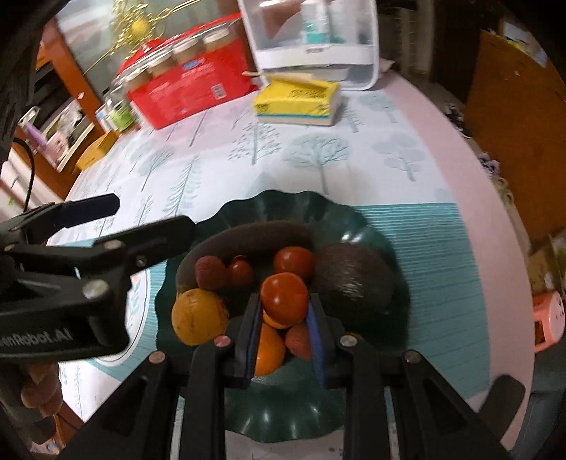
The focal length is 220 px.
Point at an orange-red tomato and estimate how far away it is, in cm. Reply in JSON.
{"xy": [285, 299], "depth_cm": 10.4}
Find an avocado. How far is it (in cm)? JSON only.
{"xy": [354, 280], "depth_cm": 14.1}
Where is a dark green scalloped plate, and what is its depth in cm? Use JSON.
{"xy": [290, 417], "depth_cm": 13.2}
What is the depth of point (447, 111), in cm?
126.8
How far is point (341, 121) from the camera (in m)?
0.308
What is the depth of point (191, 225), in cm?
10.2
